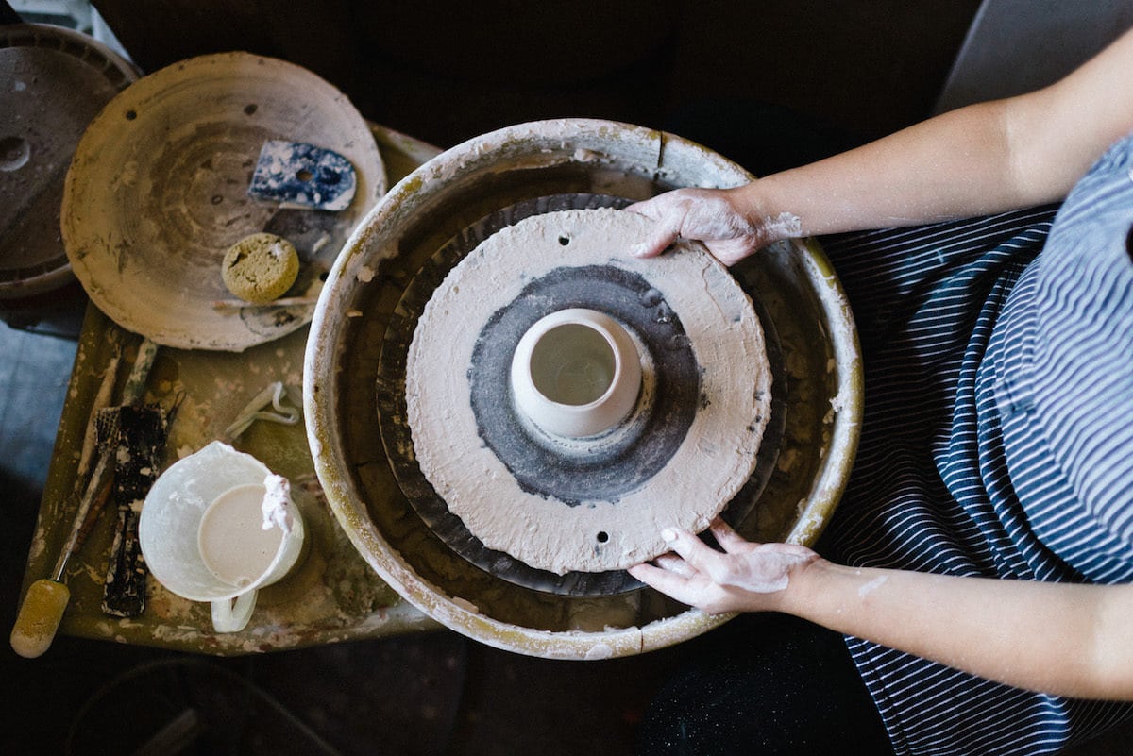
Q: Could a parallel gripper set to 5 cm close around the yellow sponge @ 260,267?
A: No
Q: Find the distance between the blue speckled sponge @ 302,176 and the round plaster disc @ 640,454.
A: 41.2 cm
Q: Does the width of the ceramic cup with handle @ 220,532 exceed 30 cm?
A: No
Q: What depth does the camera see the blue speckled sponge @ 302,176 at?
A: 89.9 cm
